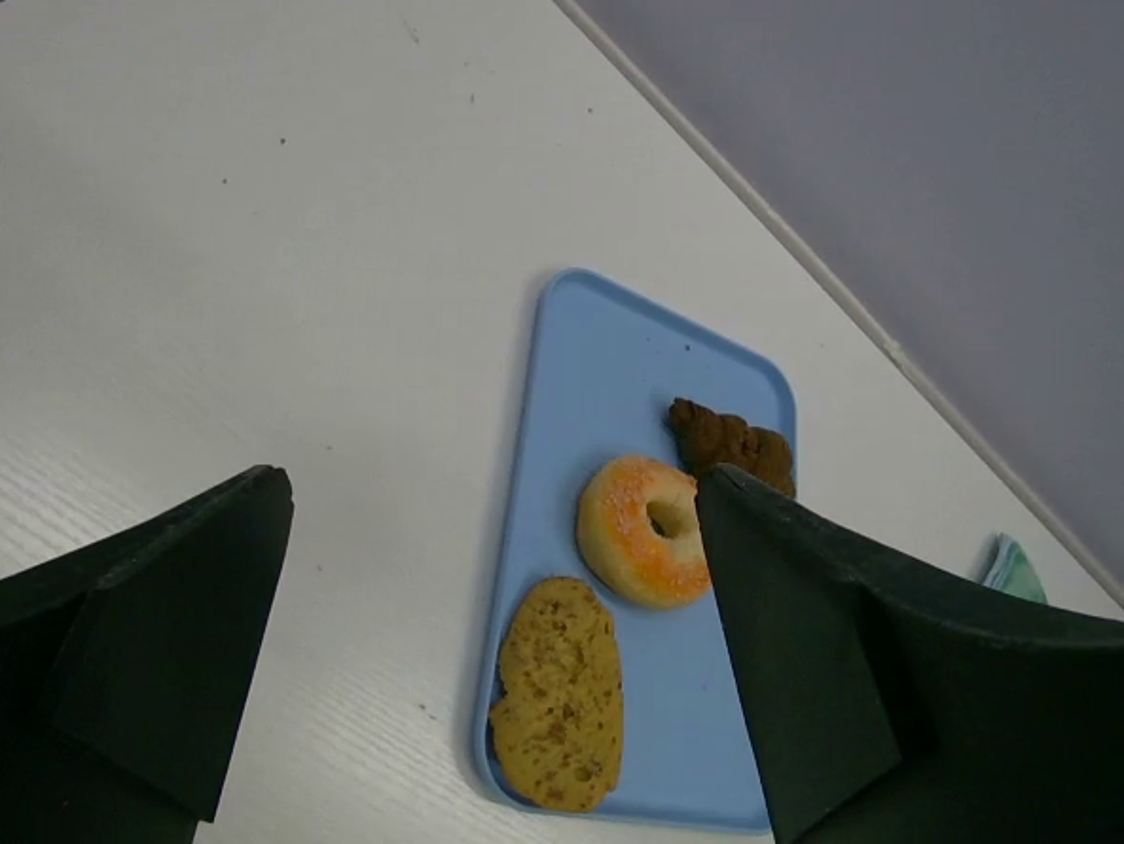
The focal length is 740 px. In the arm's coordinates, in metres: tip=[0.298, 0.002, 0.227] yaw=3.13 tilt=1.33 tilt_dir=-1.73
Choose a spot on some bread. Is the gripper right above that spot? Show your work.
Bread: at (558, 719)
Spot straight below the gripper: (249, 600)
Offset right in the picture ≈ 0.141 m
Offset up in the picture ≈ -0.048 m
Picture right, in the arm's axes = (cos(yaw), sin(yaw)) = (cos(3.13), sin(3.13)) = (-1.000, 0.012)
Picture up, in the arm's axes = (-sin(yaw), cos(yaw)) = (-0.012, -1.000)
Move = offset right × picture right + offset up × picture up = 0.141 × (-1.000, 0.012) + (-0.048) × (-0.012, -1.000) = (-0.140, 0.050) m
Target = tip + move = (0.298, 0.002) + (-0.140, 0.050) = (0.158, 0.052) m
Length of the move = √((-0.140)² + 0.050²) = 0.149 m
Lined up (within 0.02 m)? 0.149 ≥ 0.02, so no
